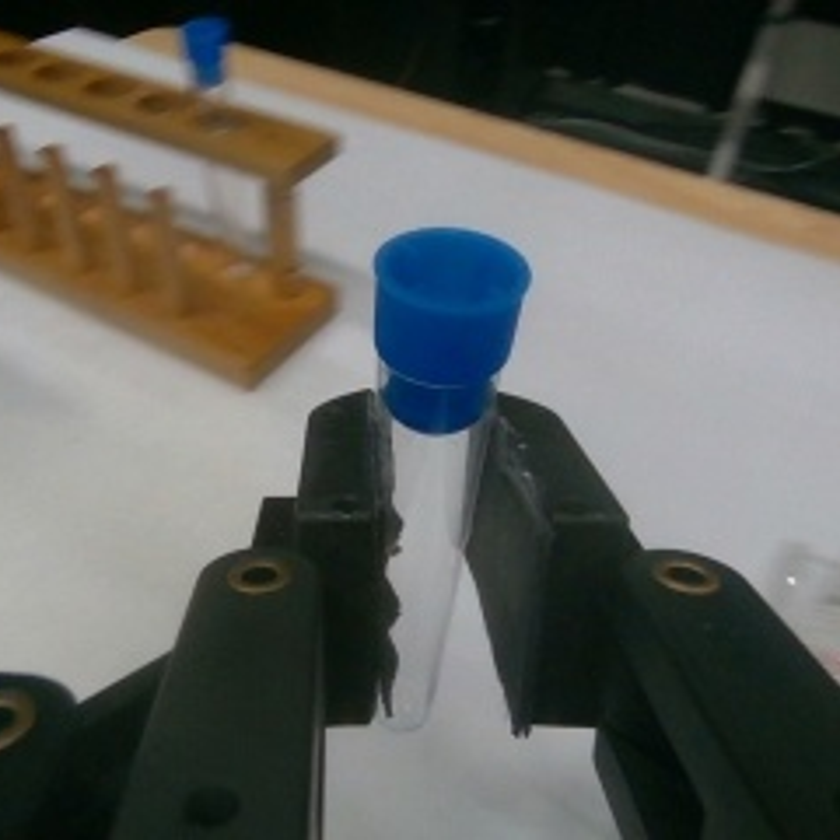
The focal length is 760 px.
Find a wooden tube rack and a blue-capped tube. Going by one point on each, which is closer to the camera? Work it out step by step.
Wooden tube rack: at (225, 306), depth ≈ 33.2 cm
Blue-capped tube: at (449, 271), depth ≈ 7.0 cm
Comparison: 7.0 < 33.2
Answer: blue-capped tube
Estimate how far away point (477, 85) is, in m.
1.685
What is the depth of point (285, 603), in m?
0.065
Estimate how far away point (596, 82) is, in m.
2.136
